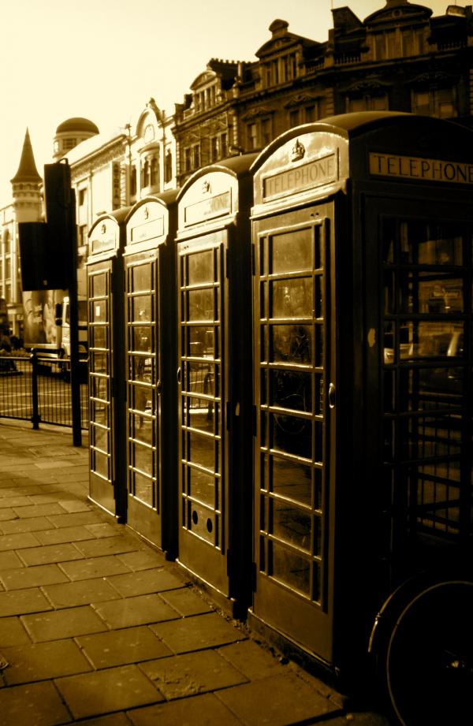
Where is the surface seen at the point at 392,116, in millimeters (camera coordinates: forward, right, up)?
(3307, 710, 1125)

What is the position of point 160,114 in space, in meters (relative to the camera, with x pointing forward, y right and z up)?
(45.41, -4.76, 15.55)

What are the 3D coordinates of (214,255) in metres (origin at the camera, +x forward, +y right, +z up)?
(4.34, -0.13, 0.64)

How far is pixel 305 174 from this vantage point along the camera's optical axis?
3547 mm

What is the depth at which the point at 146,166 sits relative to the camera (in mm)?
46031

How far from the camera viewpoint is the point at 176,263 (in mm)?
5000

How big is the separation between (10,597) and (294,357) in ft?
8.04

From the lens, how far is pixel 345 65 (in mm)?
36688

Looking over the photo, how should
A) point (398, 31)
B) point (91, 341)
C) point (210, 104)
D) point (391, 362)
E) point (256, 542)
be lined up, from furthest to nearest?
point (210, 104) → point (398, 31) → point (91, 341) → point (256, 542) → point (391, 362)

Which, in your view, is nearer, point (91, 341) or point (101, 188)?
point (91, 341)

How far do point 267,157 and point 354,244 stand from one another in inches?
37.9

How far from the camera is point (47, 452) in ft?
31.7

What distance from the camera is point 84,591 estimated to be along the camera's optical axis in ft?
15.3

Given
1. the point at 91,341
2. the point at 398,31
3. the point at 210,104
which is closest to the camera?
the point at 91,341

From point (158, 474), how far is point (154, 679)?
2.02 metres

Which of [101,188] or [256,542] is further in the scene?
[101,188]

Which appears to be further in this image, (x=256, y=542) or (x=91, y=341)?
(x=91, y=341)

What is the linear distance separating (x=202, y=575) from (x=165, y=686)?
127 cm

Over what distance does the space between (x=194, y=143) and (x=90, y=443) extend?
39.1 m

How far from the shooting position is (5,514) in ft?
21.4

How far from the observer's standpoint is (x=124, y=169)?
157 feet

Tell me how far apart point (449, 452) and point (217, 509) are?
4.89ft

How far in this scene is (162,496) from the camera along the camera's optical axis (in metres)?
5.28
